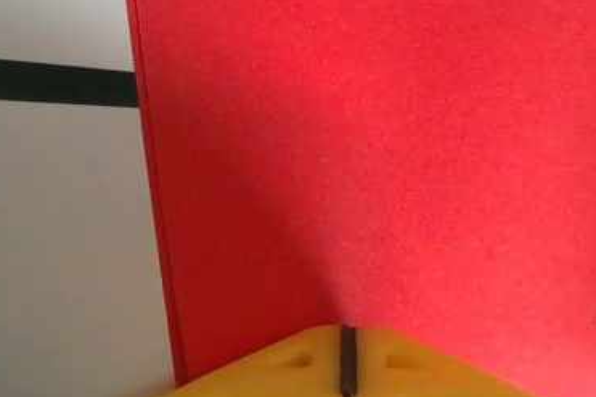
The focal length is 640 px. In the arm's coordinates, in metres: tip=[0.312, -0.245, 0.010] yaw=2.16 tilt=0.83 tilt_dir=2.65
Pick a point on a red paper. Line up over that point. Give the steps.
Red paper: at (391, 87)
Spot straight below the gripper: (332, 351)
Gap right in the image ≈ 0.007 m
Gap up in the image ≈ 0.040 m
Image right, in the arm's axes = (cos(yaw), sin(yaw)) = (cos(2.16), sin(2.16)) = (-0.556, 0.831)
Image up, in the arm's axes = (-sin(yaw), cos(yaw)) = (-0.831, -0.556)
Move = gap right × image right + gap up × image up = 0.007 × (-0.556, 0.831) + 0.040 × (-0.831, -0.556) = (-0.037, -0.016) m
New position = tip + move = (0.312, -0.245) + (-0.037, -0.016) = (0.275, -0.261) m
Length of the move = √((-0.037)² + (-0.016)²) = 0.040 m
Lined up already (within 0.02 m)? 0.040 ≥ 0.02, so no
